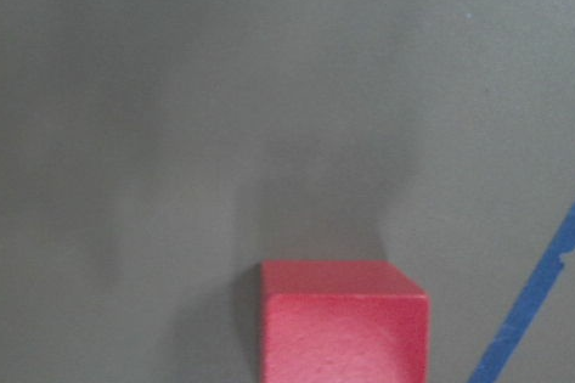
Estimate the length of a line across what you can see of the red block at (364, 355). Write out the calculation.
True span ≈ 4.9 cm
Opposite edges: (263, 355), (426, 355)
Span in the image = 426 - 263 = 163 px
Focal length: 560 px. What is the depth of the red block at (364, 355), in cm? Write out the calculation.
Depth = focal length * true span / span in the image = 560 * 4.9 / 163 = 16.8 cm
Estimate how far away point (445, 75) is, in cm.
21.8
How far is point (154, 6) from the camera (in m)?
0.212
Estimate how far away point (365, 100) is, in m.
0.217
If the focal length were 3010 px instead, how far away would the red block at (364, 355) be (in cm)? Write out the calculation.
Depth = focal length * true span / span in the image = 3010 * 4.9 / 163 = 90.5 cm
